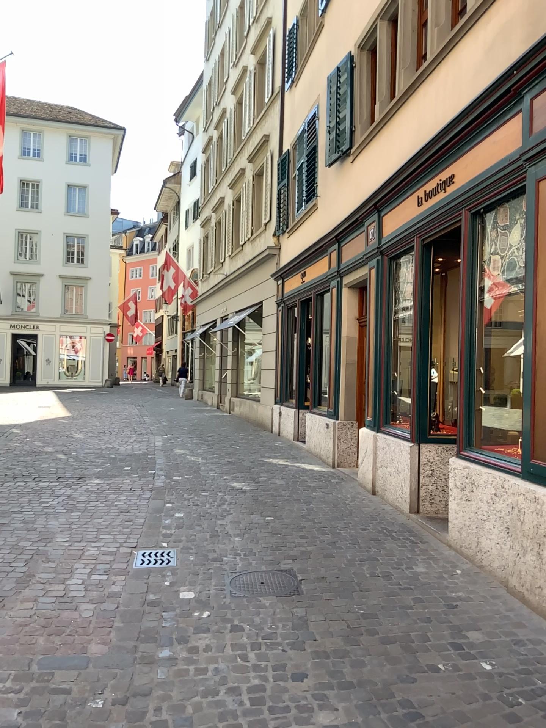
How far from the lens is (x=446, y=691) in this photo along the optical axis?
2.86 m

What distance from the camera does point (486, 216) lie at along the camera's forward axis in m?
4.82

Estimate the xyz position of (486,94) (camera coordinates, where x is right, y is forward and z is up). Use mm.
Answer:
(1571, 4484, 1985)

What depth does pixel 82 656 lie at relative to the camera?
3.11 m

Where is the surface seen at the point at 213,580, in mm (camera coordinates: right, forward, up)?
(-426, 4238, -1528)

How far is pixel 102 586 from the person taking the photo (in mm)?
4051

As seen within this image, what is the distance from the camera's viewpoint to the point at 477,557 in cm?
456

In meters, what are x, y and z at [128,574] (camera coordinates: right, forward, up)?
(-1.04, 4.29, -1.51)

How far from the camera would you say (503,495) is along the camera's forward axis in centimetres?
426

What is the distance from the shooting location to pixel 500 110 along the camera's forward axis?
4434 millimetres

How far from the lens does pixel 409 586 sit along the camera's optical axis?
4.16 metres

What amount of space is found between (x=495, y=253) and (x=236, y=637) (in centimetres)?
340

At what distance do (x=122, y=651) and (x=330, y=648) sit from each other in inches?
43.4

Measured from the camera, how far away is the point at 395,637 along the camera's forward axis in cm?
340
